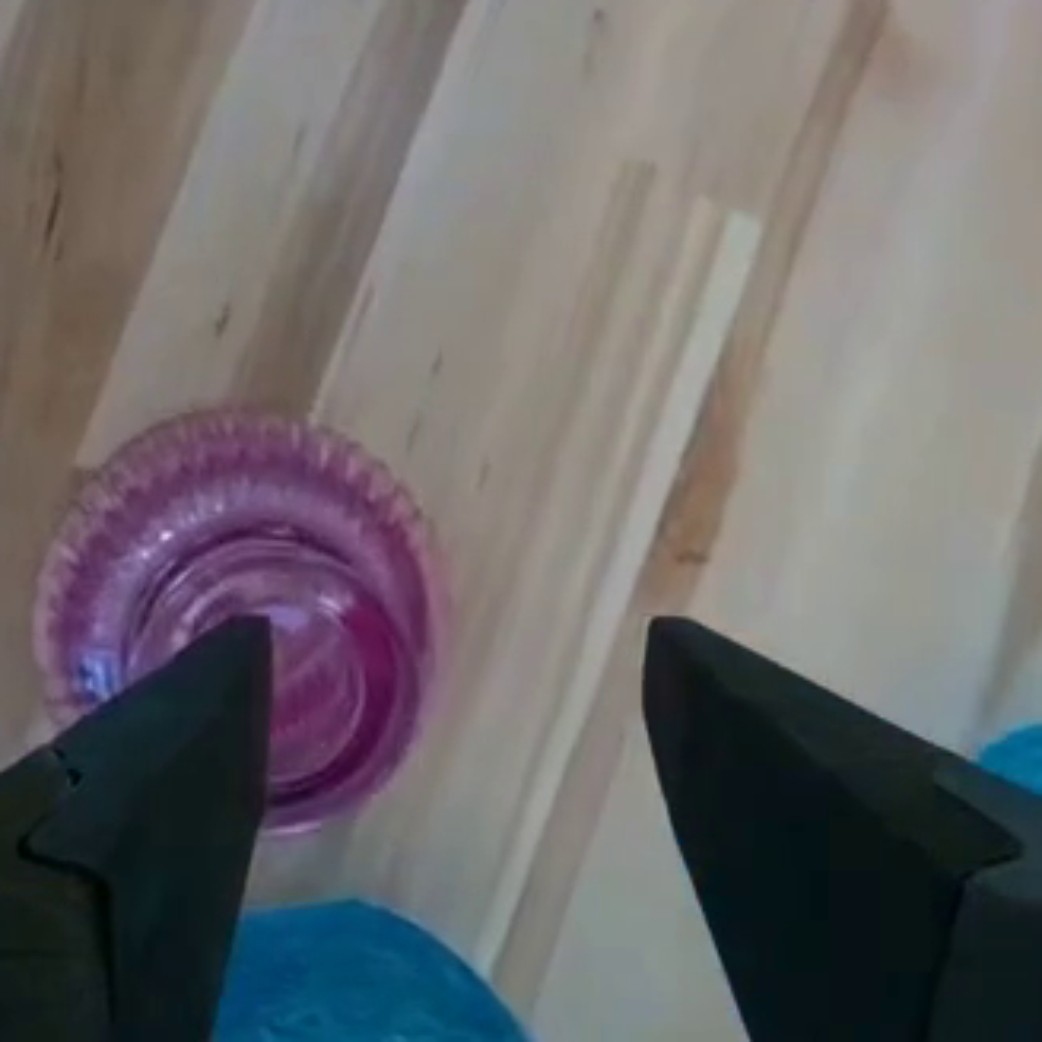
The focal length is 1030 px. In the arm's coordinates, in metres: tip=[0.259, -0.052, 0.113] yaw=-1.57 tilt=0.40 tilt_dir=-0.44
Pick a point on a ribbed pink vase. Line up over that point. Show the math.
Ribbed pink vase: pixel (239, 519)
Going straight down, the gripper lands at: (327, 575)
Gap right in the picture: about -0.020 m
Gap up in the picture: about 0.014 m
Picture right, in the arm's axes = (cos(yaw), sin(yaw)) = (cos(-1.57), sin(-1.57)) = (0.001, -1.000)
Picture up, in the arm's axes = (-sin(yaw), cos(yaw)) = (1.000, 0.001)
Move = gap right * picture right + gap up * picture up = -0.020 * (0.001, -1.000) + 0.014 * (1.000, 0.001) = (0.014, 0.020) m
Goal = tip + move = (0.259, -0.052) + (0.014, 0.020) = (0.273, -0.032) m
Length of the move = sqrt(0.014^2 + 0.020^2) = 0.024 m
Already lined up (within 0.02 m)? 0.024 >= 0.02, so no
